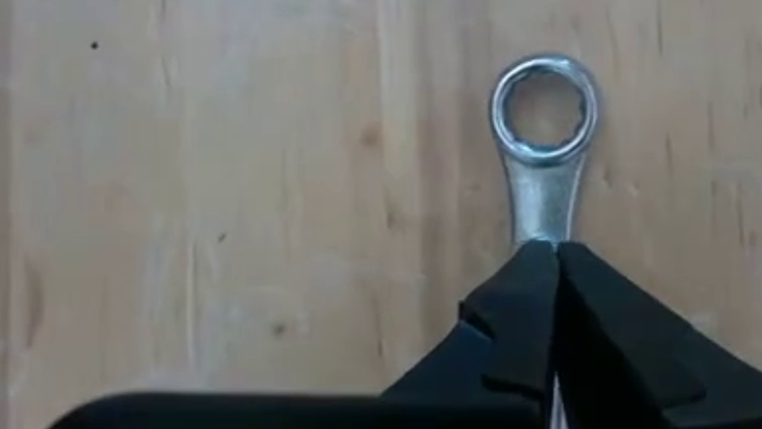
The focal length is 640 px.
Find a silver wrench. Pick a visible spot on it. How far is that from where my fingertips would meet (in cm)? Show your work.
Where the fingertips would meet: at (533, 276), depth ≈ 11.0 cm
Silver wrench: at (540, 165), depth ≈ 11.7 cm
Ahead = object depth − fingertip depth = 11.7 − 11.0 = 0.7 cm
Right of the fingertips ≈ 0.2 cm
Down from the fingertips ≈ -1.9 cm
Straight-line distance = √(ahead² + right² + down²) = √(0.7² + 0.2² + (-1.9)²) = 2.0 cm
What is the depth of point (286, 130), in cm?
13.0
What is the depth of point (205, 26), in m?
0.136
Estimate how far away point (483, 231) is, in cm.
12.0
